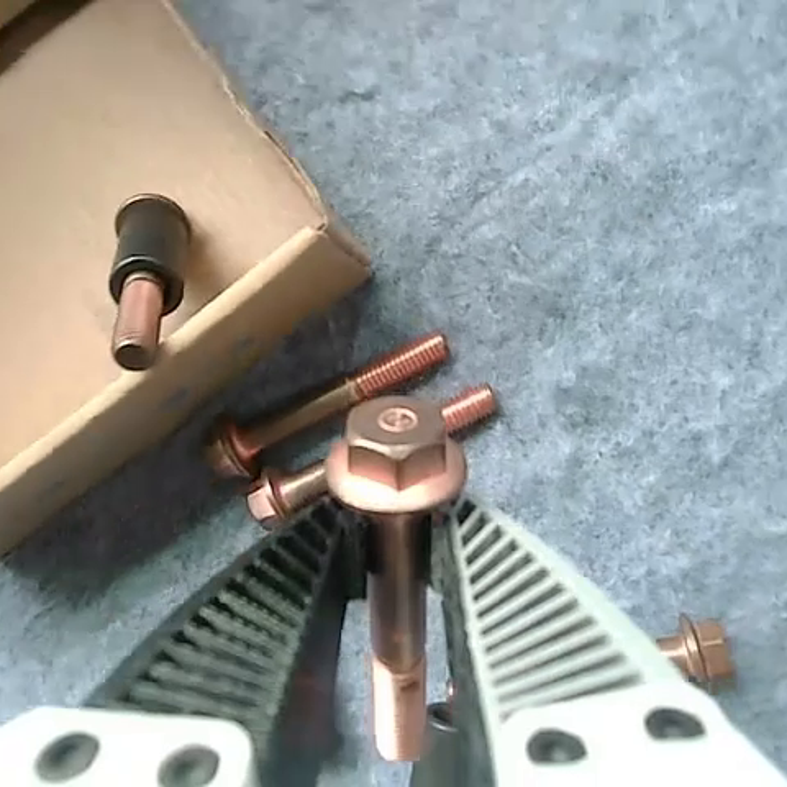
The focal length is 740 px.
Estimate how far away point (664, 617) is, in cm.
19.9
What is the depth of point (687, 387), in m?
0.199
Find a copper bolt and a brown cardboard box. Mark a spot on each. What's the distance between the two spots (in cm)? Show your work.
Copper bolt: at (235, 446), depth: about 20.6 cm
Brown cardboard box: at (17, 410), depth: about 23.1 cm
Offset across the image: about 7.4 cm
Depth offset = 23.1 - 20.6 = 2.5 cm
Distance = sqrt(offset across the image^2 + depth offset^2) = sqrt(7.4^2 + 2.5^2) = 7.8 cm
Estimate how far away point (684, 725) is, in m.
0.074
